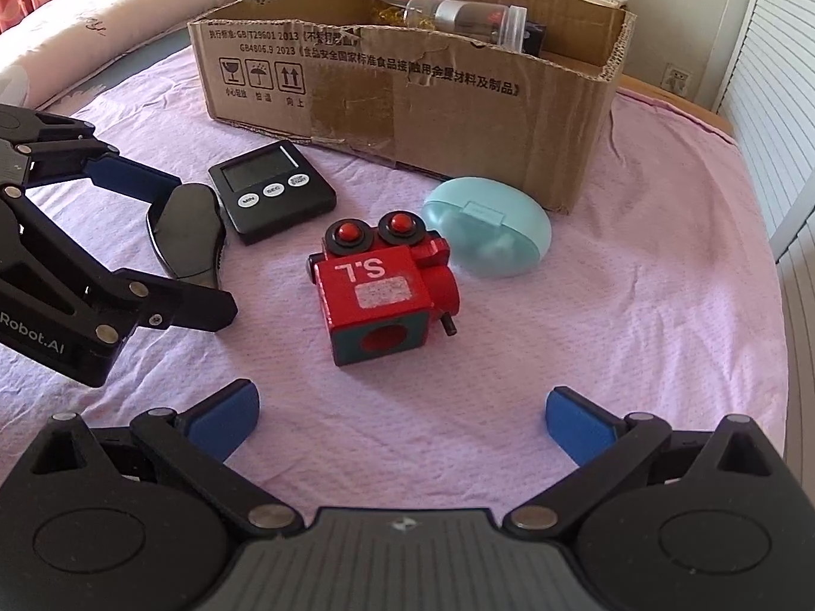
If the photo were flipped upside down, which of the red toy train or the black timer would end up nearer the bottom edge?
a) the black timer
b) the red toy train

a

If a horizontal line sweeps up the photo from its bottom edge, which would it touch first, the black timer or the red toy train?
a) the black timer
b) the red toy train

b

